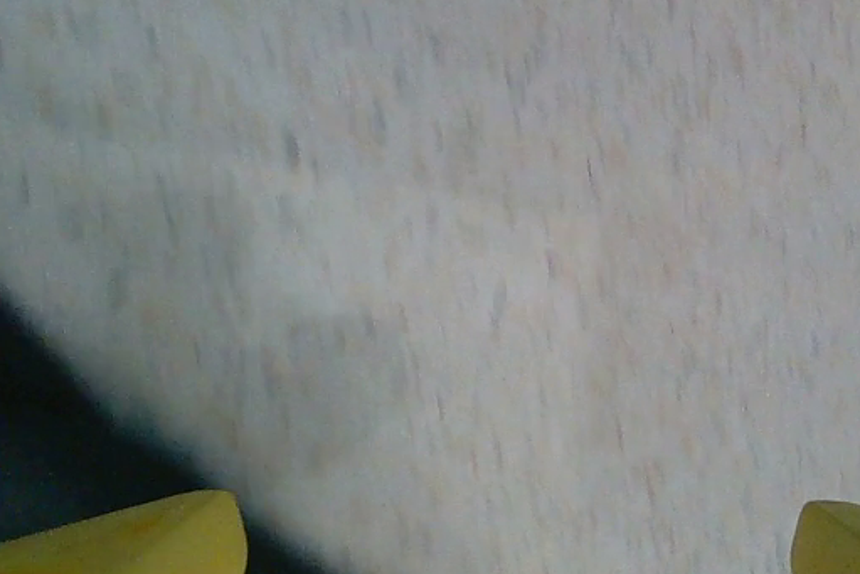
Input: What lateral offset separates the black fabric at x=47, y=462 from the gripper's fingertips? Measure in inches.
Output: Left 3.7 in.
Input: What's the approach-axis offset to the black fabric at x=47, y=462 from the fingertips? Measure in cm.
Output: 3.0 cm.
